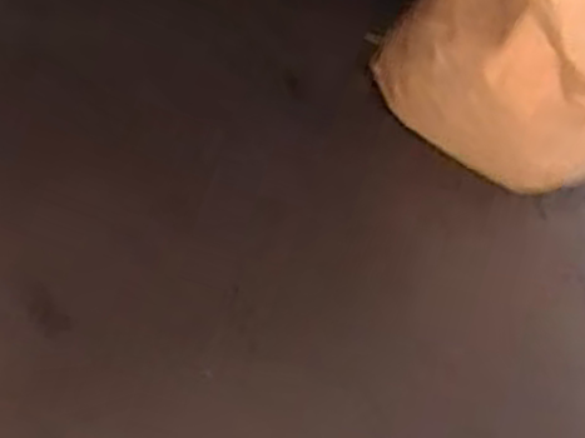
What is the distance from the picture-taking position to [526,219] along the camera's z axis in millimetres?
1541

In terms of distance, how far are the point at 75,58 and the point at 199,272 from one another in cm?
42.5

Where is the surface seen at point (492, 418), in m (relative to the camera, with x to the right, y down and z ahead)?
(0.294, 0.292, 1.408)

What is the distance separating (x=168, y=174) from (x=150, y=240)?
0.127 meters

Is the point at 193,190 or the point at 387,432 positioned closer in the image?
the point at 387,432

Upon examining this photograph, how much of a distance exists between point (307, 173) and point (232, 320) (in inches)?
10.75

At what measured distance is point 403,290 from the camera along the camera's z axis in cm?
149.3

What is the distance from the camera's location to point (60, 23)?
5.378 feet

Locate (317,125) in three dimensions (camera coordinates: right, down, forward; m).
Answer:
(0.043, -0.157, 1.625)

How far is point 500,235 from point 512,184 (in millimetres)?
96

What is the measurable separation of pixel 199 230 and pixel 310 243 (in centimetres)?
18.5

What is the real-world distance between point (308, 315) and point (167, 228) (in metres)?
0.280

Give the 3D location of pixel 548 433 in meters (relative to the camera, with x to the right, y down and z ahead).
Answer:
(0.370, 0.311, 1.385)

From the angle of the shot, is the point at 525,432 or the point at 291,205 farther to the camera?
the point at 291,205

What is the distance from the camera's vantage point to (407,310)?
1479mm

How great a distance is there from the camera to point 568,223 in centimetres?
153.4

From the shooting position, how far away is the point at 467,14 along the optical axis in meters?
1.307

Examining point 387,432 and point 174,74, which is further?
point 174,74

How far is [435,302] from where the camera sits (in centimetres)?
148.2

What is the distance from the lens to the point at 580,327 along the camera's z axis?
145.7cm

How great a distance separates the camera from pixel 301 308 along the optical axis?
151.3 cm
